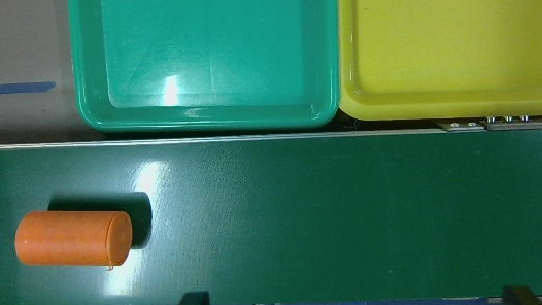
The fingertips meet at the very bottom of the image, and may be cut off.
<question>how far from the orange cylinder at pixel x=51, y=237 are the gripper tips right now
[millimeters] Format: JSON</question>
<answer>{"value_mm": 340}</answer>
